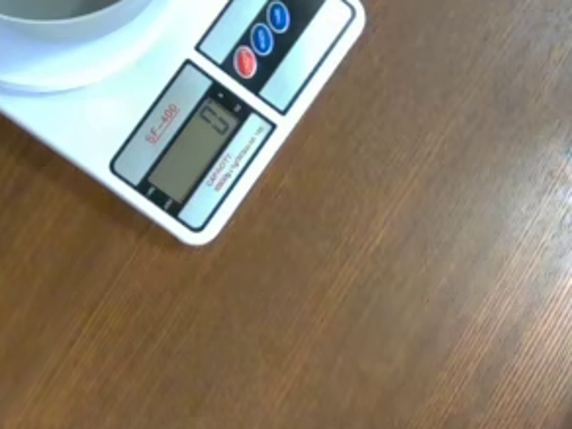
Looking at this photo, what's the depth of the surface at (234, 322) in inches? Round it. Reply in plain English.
The camera is separated from the surface at (234, 322) by 13 in.
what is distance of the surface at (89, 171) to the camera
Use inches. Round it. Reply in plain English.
As far as I can tell, the surface at (89, 171) is 12 in from the camera.
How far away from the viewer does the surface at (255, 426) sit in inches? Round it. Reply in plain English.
The distance between the lens and the surface at (255, 426) is 12 in.
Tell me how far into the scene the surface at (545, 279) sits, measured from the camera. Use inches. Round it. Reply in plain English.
The range from the camera to the surface at (545, 279) is 14 in.
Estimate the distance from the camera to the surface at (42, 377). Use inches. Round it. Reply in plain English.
In camera coordinates, the surface at (42, 377) has a depth of 12 in.
